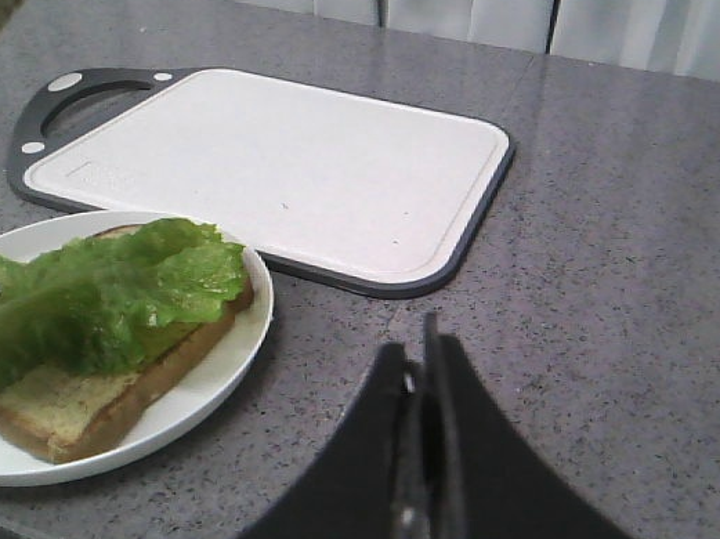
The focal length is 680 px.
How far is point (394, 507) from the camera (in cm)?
6.9
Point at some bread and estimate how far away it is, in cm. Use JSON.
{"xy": [57, 415], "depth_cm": 28.8}
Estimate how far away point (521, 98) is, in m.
0.644
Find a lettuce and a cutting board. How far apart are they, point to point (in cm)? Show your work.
Lettuce: pixel (102, 304), depth ≈ 31.1 cm
Cutting board: pixel (358, 194), depth ≈ 47.4 cm
Difference across the image ≈ 11.7 cm
Depth difference = 47.4 - 31.1 = 16.3 cm
Distance = √(difference across the image² + depth difference²) = √(11.7² + 16.3²) = 20.1 cm
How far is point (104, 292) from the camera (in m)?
0.313
